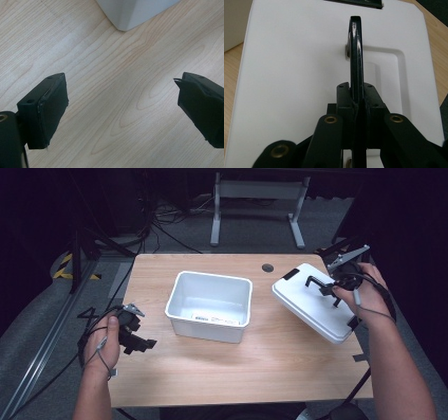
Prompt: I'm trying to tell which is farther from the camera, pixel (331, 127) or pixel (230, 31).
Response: Pixel (230, 31), it's more distant.

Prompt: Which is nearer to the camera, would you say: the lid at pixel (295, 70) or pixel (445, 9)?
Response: The lid at pixel (295, 70), it seems.

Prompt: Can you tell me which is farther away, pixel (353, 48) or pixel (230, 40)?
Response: Pixel (230, 40).

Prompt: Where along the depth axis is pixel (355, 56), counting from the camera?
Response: The camera is 9.3 cm from pixel (355, 56).

